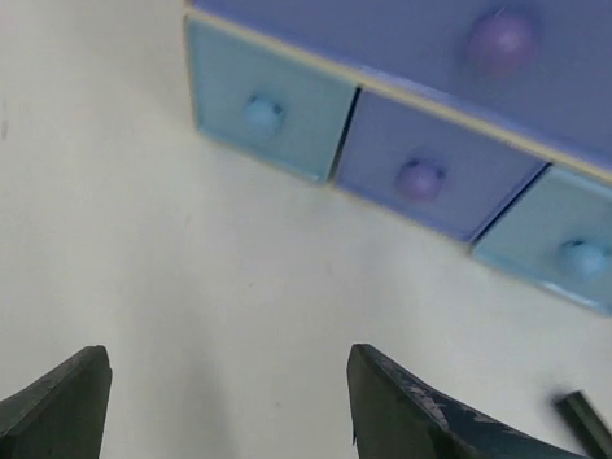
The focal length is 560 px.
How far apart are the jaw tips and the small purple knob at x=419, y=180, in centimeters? 13.9
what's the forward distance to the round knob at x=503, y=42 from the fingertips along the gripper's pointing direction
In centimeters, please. 8.2
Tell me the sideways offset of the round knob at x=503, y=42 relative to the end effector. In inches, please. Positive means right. 3.3
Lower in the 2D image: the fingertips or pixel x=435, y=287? the fingertips
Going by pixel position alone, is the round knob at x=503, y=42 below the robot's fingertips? no
